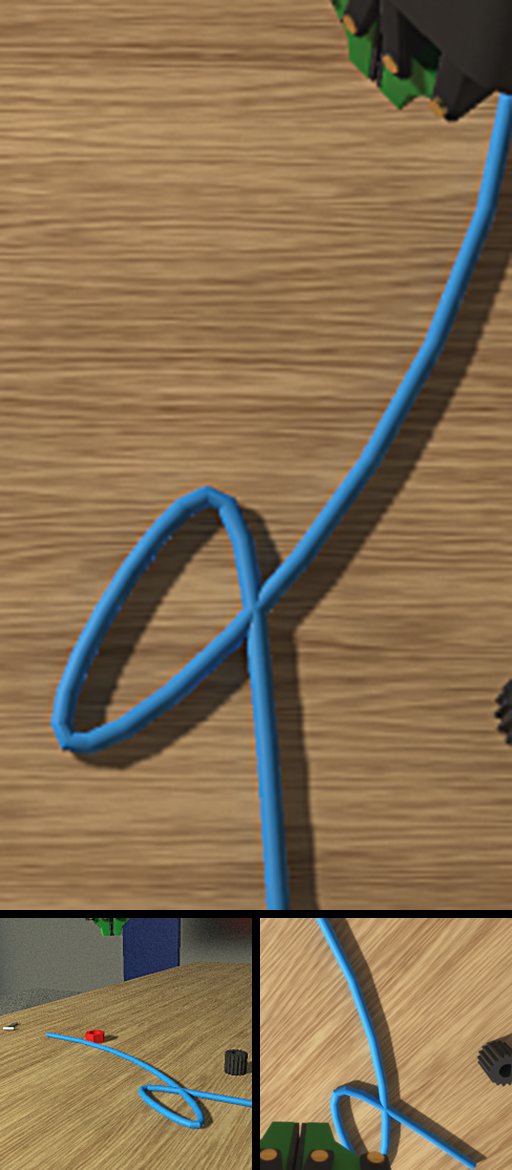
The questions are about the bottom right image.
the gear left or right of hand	right
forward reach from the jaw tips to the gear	5 inches
